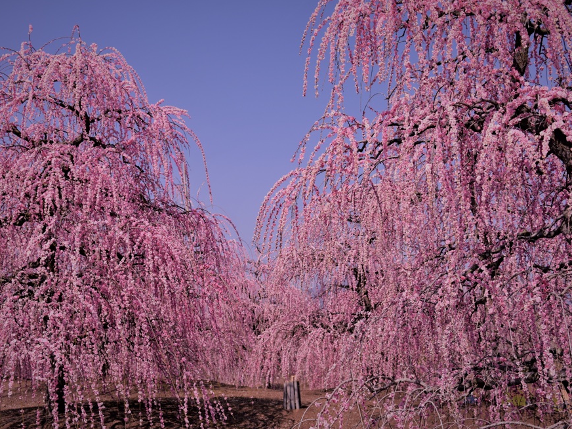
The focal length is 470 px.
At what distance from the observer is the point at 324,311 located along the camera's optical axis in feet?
39.6

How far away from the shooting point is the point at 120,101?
7448mm

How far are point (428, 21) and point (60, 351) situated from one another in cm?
452

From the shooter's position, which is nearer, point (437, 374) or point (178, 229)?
point (437, 374)

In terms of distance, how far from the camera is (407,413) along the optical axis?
11.5ft

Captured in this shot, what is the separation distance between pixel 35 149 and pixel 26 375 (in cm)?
311

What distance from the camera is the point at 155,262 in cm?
601

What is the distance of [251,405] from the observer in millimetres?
12264

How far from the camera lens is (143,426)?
821 centimetres

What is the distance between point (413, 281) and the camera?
3.77 meters

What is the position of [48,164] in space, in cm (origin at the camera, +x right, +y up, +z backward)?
(-331, 70, -661)

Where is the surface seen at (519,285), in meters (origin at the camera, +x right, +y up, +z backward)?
(1.75, -0.53, -3.57)

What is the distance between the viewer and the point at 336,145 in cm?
338

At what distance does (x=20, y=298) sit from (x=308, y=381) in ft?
27.0

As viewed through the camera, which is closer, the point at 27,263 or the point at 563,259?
the point at 563,259

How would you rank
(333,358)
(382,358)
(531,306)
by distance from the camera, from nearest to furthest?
(531,306), (382,358), (333,358)

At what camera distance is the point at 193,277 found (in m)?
6.32

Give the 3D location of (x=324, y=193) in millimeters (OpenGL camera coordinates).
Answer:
(285, 153, -3526)

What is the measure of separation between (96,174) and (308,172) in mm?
3660

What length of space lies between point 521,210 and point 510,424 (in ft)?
5.32

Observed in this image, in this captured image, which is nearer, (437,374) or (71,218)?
(437,374)

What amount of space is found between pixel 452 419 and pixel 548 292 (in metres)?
3.08

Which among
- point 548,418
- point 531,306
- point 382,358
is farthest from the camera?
point 548,418
